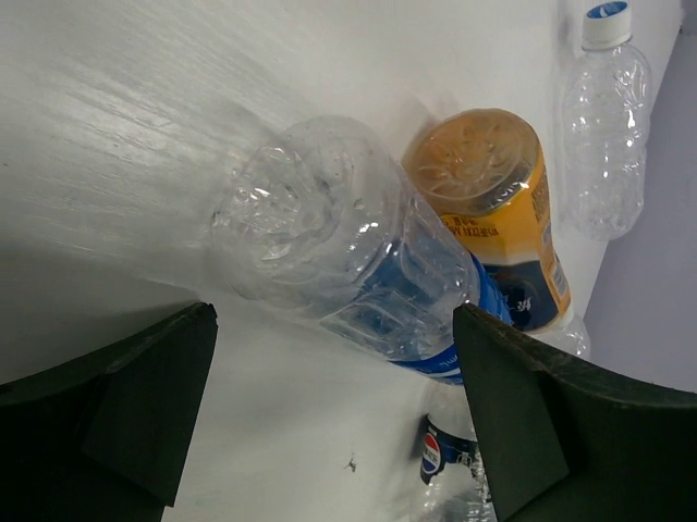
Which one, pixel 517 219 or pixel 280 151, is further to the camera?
pixel 517 219

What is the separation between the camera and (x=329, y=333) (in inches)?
8.14

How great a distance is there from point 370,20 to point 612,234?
1.163ft

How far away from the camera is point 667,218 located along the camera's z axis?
67.2 centimetres

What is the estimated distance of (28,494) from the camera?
0.221 ft

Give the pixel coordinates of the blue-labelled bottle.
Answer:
[358, 261]

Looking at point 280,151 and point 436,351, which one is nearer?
point 280,151

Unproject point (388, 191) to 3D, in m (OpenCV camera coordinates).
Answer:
(0.011, -0.023, 0.133)

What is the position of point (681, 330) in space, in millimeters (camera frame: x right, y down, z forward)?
(496, 95, 634)

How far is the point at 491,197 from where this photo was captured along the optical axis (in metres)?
0.183

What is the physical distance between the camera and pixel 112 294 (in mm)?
126

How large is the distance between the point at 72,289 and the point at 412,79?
0.558 feet

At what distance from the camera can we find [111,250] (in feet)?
0.402

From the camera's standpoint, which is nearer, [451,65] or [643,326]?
[451,65]

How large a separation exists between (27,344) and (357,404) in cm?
16.7

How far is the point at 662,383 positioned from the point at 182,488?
717 mm

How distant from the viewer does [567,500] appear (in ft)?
0.243

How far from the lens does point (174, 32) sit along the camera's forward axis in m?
0.121
